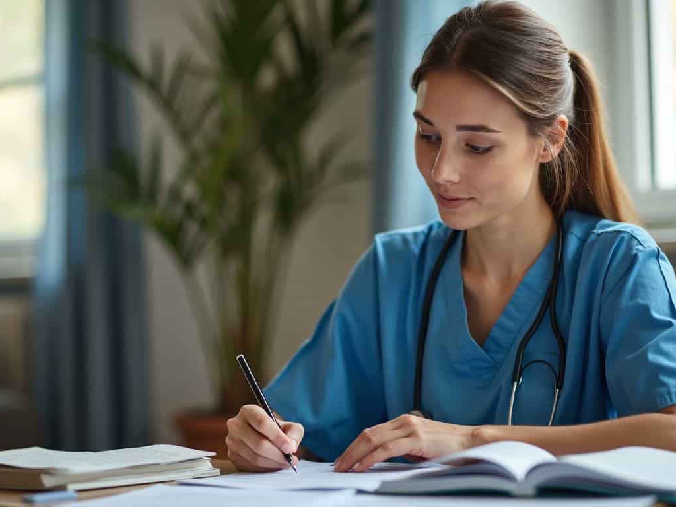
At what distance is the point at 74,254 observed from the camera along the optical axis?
3.60m

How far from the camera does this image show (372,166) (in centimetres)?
241

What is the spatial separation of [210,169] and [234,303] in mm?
717

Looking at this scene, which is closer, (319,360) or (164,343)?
(319,360)

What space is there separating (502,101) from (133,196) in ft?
6.40

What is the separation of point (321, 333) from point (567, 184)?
1.54 ft

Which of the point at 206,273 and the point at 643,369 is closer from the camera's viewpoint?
the point at 643,369

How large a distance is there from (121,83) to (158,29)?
27 centimetres

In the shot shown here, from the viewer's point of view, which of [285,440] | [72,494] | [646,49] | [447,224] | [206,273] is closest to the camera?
[72,494]

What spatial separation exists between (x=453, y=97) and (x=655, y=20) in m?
1.34

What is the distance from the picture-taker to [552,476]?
0.84m

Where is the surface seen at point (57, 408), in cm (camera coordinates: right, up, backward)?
(-109, -61, -363)

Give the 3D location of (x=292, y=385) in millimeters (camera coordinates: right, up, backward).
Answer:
(-72, -207, -1468)

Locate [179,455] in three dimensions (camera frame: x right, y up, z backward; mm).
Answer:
(-187, -238, -1104)

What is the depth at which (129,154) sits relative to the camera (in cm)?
333

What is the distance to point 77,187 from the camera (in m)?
3.58

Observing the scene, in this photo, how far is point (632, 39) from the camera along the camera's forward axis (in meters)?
2.49

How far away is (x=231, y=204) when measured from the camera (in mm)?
3131

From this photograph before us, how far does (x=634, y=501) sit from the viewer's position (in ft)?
2.63

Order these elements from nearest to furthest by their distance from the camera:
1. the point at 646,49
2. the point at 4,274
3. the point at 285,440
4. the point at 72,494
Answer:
the point at 72,494, the point at 285,440, the point at 646,49, the point at 4,274

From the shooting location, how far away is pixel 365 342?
1541mm

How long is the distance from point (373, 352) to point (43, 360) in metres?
2.46

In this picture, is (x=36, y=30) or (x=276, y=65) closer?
(x=276, y=65)
